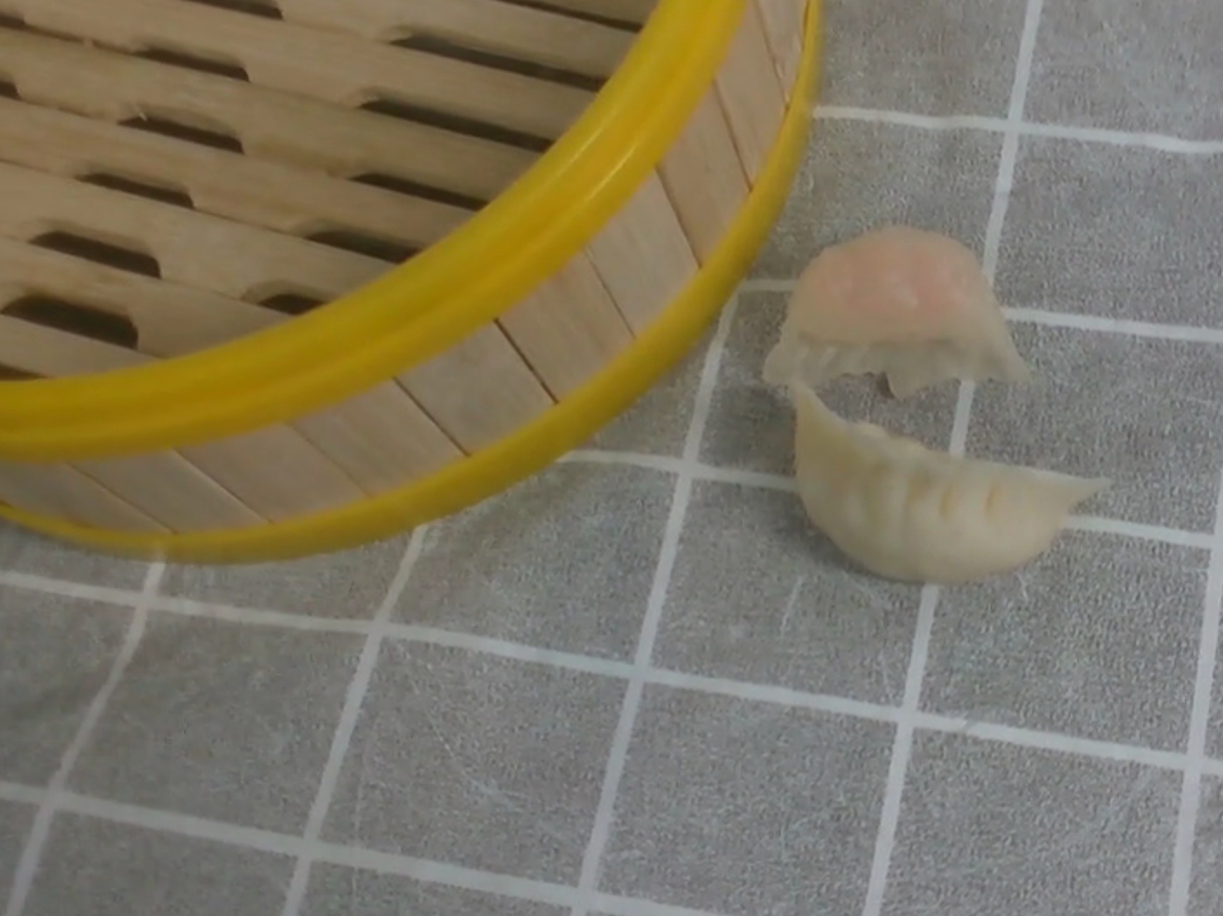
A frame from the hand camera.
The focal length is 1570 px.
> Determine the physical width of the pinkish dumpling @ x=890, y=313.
0.040 meters
